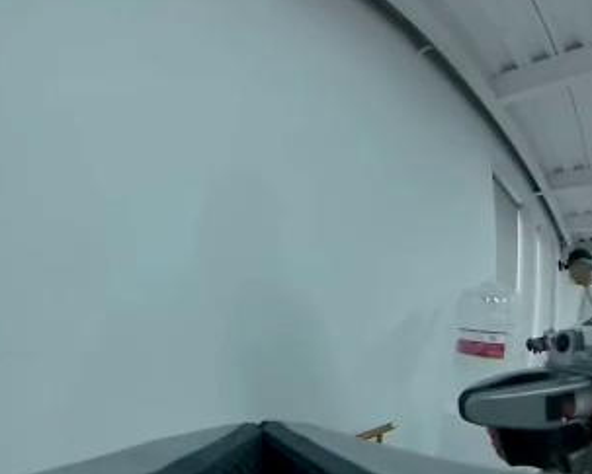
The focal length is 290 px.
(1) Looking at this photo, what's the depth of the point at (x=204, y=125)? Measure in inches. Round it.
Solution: 29 inches
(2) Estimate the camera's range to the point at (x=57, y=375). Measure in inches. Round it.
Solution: 18 inches
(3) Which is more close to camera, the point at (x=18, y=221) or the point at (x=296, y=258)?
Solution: the point at (x=18, y=221)
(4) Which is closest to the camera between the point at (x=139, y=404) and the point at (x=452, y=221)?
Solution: the point at (x=139, y=404)
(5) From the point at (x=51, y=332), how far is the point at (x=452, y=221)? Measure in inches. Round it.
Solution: 67 inches
